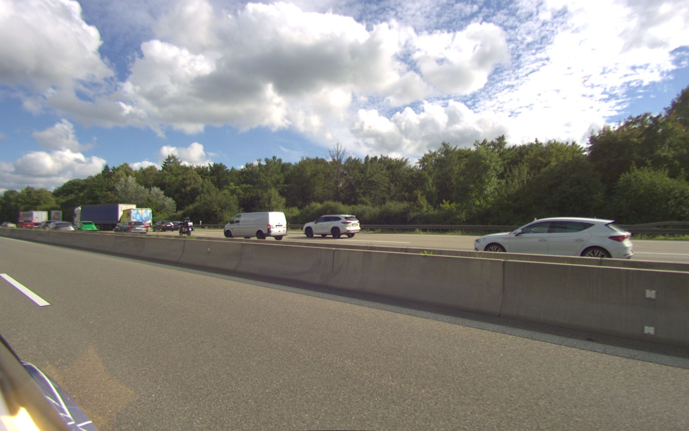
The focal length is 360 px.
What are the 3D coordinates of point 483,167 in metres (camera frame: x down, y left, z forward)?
(-4.63, -14.58, 36.19)

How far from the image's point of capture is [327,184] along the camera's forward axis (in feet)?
253

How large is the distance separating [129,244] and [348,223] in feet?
46.7

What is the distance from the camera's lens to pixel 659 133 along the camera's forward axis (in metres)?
29.5

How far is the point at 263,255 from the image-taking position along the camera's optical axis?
9.25 m

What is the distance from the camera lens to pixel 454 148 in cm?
6607

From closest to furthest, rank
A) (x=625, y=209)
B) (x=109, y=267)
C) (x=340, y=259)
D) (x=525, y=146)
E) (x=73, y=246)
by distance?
1. (x=340, y=259)
2. (x=109, y=267)
3. (x=73, y=246)
4. (x=625, y=209)
5. (x=525, y=146)

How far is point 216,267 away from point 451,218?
2857 cm

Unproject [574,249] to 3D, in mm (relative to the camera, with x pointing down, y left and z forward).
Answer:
(966, -6671, 10160)

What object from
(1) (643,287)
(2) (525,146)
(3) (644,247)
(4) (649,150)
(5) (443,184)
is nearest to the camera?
(1) (643,287)

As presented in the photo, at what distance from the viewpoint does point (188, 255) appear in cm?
1194

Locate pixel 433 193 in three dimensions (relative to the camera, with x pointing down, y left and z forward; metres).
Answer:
(-3.48, -15.83, 60.15)

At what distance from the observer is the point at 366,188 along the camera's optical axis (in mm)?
65839

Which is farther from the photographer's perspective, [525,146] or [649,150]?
[525,146]

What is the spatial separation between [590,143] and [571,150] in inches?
1397

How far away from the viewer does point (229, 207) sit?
6477 centimetres

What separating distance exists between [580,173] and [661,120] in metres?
8.25

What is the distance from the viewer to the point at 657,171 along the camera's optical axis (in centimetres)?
2766

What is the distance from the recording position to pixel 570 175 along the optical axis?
30.4 m

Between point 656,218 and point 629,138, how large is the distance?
7143 mm

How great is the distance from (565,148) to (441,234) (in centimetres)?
4622

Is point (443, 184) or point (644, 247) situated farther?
point (443, 184)

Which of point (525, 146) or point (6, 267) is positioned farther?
point (525, 146)
